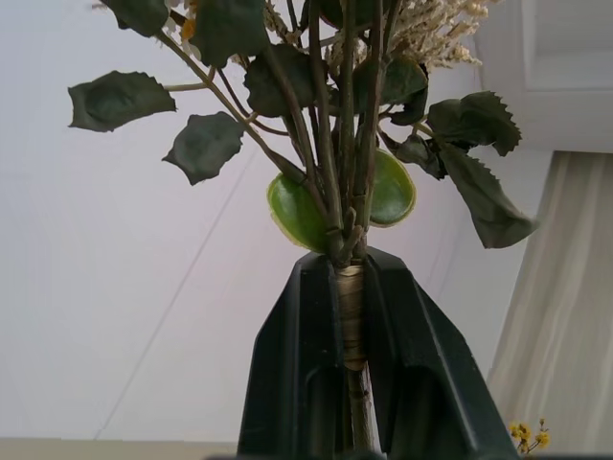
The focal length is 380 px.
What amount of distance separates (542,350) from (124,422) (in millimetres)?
1172

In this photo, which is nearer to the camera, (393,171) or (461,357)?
(461,357)

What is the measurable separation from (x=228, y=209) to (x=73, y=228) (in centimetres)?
26.7

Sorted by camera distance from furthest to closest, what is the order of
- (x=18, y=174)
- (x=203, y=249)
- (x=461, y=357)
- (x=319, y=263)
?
(x=203, y=249)
(x=18, y=174)
(x=319, y=263)
(x=461, y=357)

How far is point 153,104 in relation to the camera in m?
0.100

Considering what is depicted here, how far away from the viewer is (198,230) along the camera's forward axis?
2.188 ft

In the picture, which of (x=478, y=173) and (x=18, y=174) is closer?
(x=478, y=173)

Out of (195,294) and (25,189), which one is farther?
(195,294)

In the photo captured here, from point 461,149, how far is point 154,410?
0.725 metres

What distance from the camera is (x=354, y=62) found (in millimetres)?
97

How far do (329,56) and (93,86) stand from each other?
0.207 feet

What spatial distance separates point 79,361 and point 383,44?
0.614 meters

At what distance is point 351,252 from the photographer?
3.67 inches

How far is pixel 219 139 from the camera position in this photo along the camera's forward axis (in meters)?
0.102

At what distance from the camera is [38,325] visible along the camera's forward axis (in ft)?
1.616

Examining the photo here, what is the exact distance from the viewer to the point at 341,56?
9.7cm

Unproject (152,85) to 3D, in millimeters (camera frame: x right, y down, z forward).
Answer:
(-40, -39, 99)

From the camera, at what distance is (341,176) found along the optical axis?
0.096 meters

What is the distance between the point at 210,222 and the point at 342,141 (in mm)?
613

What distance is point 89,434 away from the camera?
577 mm

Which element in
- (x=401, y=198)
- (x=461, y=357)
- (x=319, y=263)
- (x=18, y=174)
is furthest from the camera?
(x=18, y=174)

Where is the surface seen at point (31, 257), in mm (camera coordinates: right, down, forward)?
(-347, 30, 472)

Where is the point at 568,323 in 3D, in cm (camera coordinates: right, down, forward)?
(81.9, 28.1, 116.1)
